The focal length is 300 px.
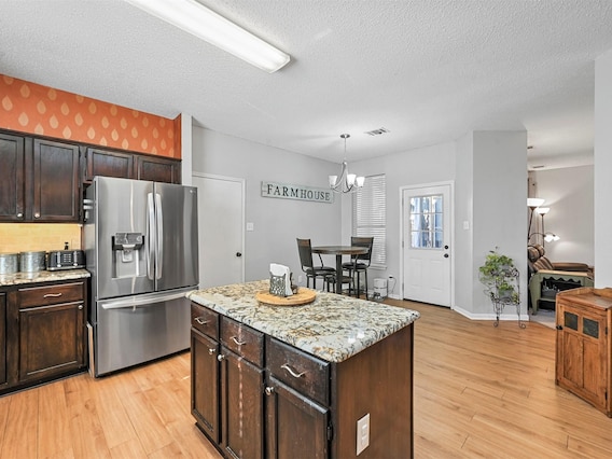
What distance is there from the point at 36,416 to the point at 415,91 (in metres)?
4.13

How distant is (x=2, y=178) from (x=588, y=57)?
4984 millimetres

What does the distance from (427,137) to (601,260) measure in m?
2.72

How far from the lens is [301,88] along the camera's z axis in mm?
2929

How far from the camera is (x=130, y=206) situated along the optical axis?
2784 mm

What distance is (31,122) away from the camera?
2702mm

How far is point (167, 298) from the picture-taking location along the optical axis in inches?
119

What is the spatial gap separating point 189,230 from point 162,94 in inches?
54.4

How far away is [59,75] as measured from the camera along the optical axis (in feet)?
8.59

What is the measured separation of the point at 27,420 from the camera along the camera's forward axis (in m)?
2.06

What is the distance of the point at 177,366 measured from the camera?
291 centimetres

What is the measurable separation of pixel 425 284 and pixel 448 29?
400cm

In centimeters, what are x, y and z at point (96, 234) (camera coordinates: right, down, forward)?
(-182, 4, 261)

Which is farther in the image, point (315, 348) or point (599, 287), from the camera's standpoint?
point (599, 287)

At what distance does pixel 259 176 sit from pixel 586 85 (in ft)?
12.9

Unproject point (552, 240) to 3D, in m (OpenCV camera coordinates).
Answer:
(5.59, 0.26, 6.98)

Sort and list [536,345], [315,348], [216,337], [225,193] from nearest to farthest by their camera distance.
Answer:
1. [315,348]
2. [216,337]
3. [536,345]
4. [225,193]

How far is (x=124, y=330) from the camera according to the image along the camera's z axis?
2.77 meters

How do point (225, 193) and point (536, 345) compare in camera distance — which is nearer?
point (536, 345)

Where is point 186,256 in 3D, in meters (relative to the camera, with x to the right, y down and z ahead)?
(-1.25, 0.29, 3.16)

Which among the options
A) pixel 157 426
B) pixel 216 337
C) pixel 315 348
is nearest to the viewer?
pixel 315 348

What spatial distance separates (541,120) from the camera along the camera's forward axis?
12.8 feet

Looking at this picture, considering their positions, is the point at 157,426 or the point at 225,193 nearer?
the point at 157,426
